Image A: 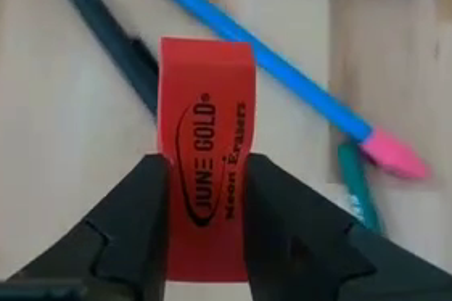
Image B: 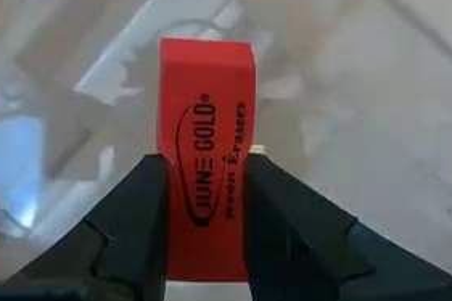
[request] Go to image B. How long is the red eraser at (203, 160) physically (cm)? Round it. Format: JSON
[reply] {"estimate_cm": 4}
